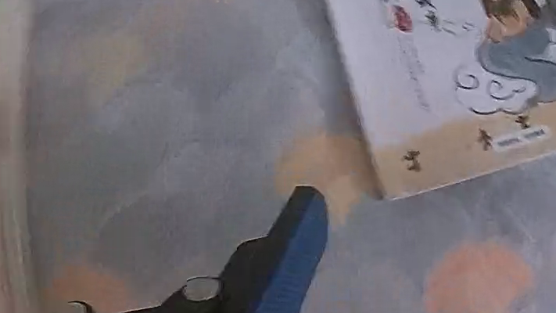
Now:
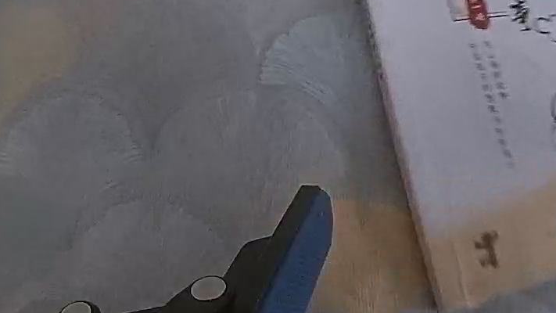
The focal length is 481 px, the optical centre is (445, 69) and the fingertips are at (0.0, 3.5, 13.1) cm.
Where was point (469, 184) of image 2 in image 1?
[400, 122]
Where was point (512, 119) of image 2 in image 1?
[428, 84]
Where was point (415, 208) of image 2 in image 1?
[366, 136]
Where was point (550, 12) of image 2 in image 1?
[454, 18]
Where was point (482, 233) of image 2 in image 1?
[409, 151]
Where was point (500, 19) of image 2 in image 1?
[418, 24]
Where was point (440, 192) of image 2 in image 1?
[382, 127]
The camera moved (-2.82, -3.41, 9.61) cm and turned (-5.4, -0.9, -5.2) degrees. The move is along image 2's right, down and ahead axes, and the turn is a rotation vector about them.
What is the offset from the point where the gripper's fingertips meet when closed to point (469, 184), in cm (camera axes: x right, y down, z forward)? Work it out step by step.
In image 1: (400, 122)
Lens distortion: small
Corrected for the turn = (400, 122) rotated by (5.4, 0.9, 5.2) degrees = (405, 73)
Parallax in y = 73 - 184 = -111 px
Pixels from centre = 73 - 69 = 4 px
Depth = (focal length × move down - pixels from centre × move ahead) / parallax = (481 × (-3.41) - 4 × 9.61) / (-111) = (-1640.21 - 38.44) / (-111) = -1678.65 / (-111) = 15.1 cm
Right of the camera = (x - centre x) × depth / focal length = (469 - 445) × 15.1 / 481 = 0.8 cm
Down from the camera = (y - centre y) × depth / focal length = (184 - 69) × 15.1 / 481 = 3.6 cm
Offset = (right, down, depth) - fingertips = (0.8, 3.6, 15.1) - (0.0, 3.5, 13.1) = (0.8, 0.1, 2.0) cm
Would closing now pinch that exact spot? no
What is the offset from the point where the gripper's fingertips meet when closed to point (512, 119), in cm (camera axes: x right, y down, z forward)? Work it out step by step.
In image 1: (428, 84)
Lens distortion: small
Corrected for the turn = (428, 84) rotated by (5.4, 0.9, 5.2) degrees = (436, 37)
Parallax in y = 37 - 119 = -82 px
Pixels from centre = 37 - 69 = -32 px
Depth = (focal length × move down - pixels from centre × move ahead) / parallax = (481 × (-3.41) - (-32) × 9.61) / (-82) = (-1640.21 - (-307.52)) / (-82) = -1332.69 / (-82) = 16.3 cm
Right of the camera = (x - centre x) × depth / focal length = (512 - 445) × 16.3 / 481 = 2.3 cm
Down from the camera = (y - centre y) × depth / focal length = (119 - 69) × 16.3 / 481 = 1.7 cm
Offset = (right, down, depth) - fingertips = (2.3, 1.7, 16.3) - (0.0, 3.5, 13.1) = (2.3, -1.8, 3.2) cm
Would closing now pinch that exact spot? no
